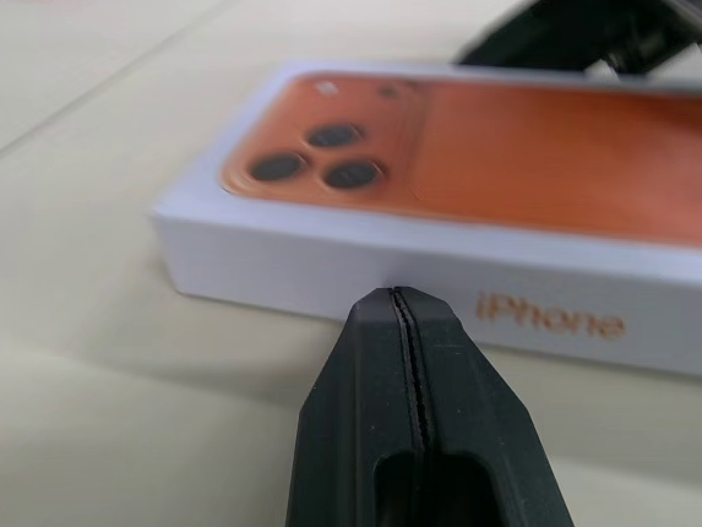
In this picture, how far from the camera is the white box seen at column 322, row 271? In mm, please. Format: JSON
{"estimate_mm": 107}
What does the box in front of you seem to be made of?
Cardboard.
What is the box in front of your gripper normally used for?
Packaging a phone.
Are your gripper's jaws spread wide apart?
No, they're closed.
